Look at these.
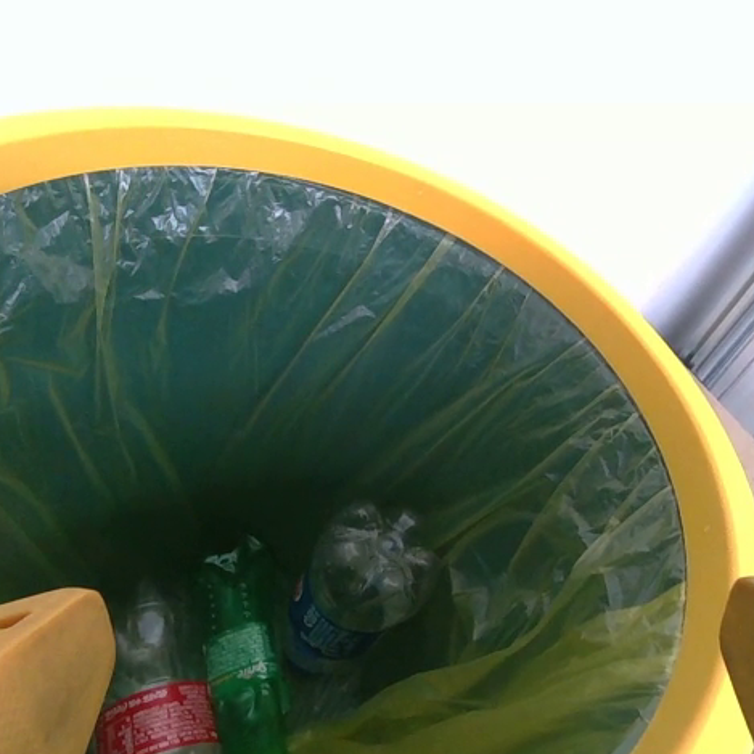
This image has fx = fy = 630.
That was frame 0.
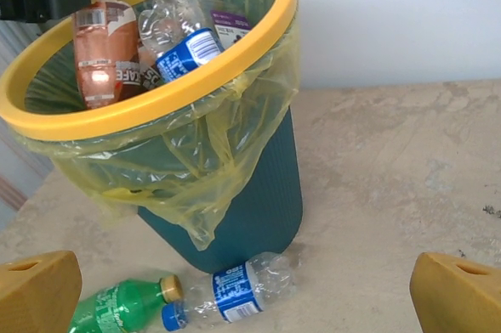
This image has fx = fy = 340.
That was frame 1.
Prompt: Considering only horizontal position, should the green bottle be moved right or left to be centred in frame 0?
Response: right

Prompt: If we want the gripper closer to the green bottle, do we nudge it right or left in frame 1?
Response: left

